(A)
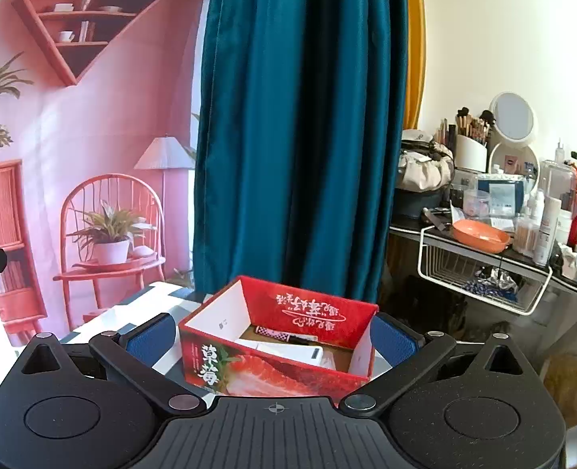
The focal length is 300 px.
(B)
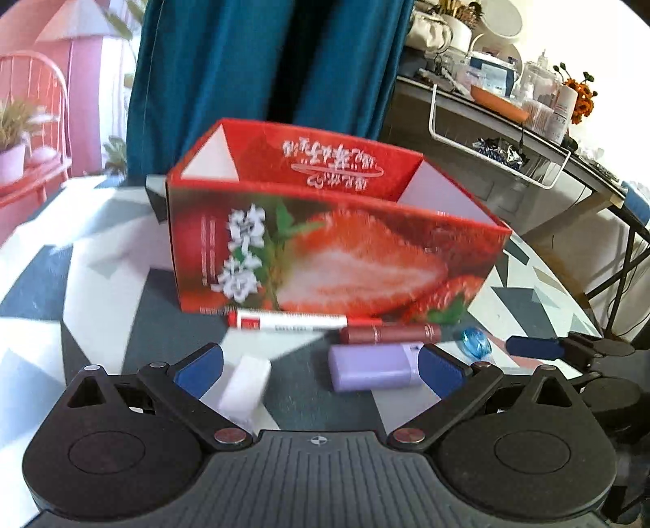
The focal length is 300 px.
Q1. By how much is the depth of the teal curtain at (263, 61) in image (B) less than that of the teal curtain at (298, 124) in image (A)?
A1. 0.219 meters.

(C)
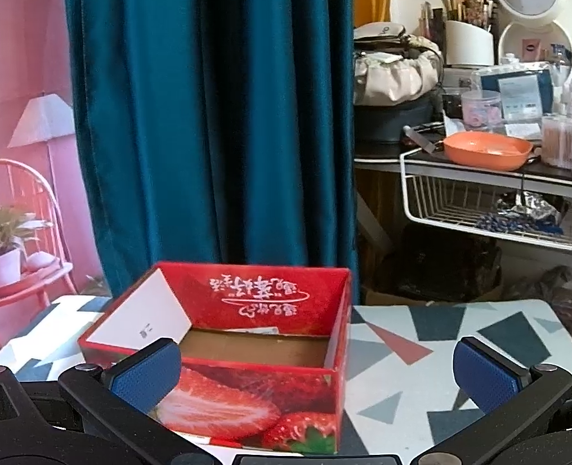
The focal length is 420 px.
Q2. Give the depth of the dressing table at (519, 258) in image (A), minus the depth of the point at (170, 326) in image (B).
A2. 0.286 meters.

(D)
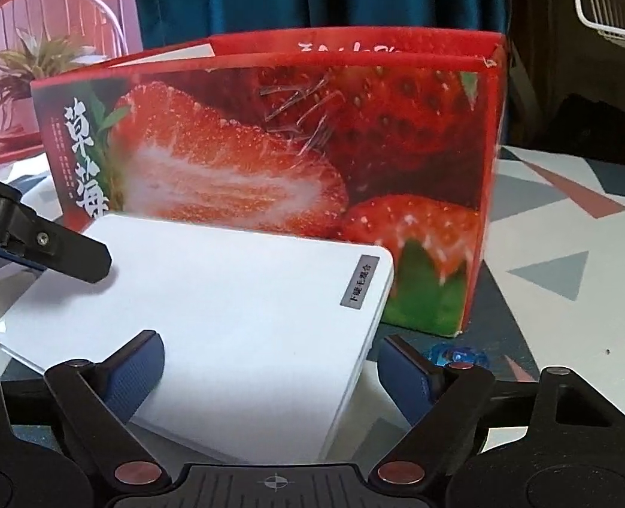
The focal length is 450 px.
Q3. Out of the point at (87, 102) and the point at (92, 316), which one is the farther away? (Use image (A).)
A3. The point at (92, 316).

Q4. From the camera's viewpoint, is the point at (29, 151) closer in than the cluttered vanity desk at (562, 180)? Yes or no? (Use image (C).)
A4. No.

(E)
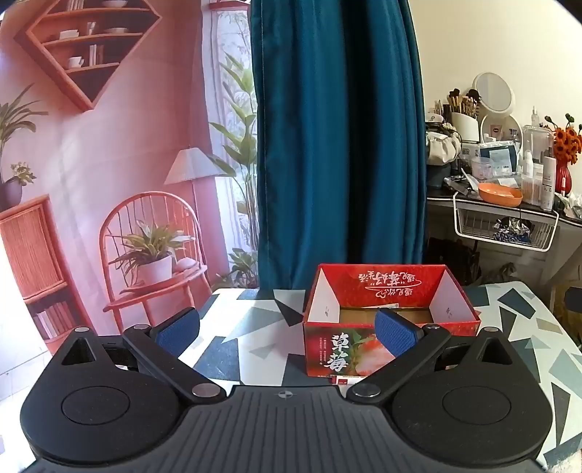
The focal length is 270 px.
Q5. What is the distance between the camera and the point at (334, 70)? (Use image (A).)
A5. About 0.563 meters.

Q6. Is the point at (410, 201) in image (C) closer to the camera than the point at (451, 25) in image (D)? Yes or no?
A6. No.

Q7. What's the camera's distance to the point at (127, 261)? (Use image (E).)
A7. About 0.829 meters.

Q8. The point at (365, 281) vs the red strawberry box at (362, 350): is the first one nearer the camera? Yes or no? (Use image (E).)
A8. No.

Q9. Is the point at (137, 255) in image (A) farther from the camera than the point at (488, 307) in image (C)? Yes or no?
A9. Yes.

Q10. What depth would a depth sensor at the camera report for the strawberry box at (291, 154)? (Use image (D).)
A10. About 0.194 meters.

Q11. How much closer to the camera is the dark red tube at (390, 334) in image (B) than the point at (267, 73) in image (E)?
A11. 0.237 meters.

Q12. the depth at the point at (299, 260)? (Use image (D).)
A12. About 0.165 meters.

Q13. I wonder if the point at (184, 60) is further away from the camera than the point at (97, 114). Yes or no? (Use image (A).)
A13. Yes.

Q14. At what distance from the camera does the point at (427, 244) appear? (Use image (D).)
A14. About 0.188 meters.

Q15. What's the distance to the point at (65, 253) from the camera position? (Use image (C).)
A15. About 1.071 meters.

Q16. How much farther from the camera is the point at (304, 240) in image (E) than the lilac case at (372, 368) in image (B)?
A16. 0.455 meters.

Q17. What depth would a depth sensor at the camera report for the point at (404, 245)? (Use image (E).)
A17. About 0.723 meters.

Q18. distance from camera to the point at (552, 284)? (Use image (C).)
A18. About 1.033 meters.

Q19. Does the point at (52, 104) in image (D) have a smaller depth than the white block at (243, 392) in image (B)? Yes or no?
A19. No.

